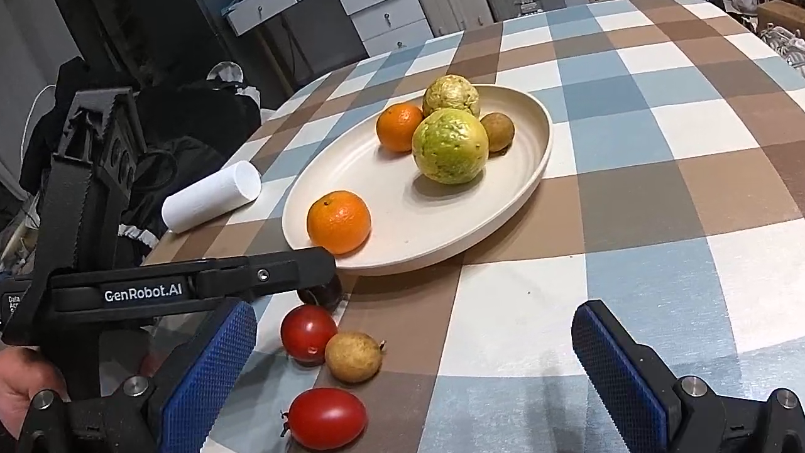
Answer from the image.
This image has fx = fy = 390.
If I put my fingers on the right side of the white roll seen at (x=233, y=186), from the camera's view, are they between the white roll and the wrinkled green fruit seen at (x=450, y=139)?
yes
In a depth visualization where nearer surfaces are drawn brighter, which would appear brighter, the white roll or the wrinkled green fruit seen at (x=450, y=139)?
the wrinkled green fruit
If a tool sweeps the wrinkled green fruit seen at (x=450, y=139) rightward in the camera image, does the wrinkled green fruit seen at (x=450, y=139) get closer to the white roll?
no
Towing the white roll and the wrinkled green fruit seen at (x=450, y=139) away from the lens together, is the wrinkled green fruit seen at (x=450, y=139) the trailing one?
yes
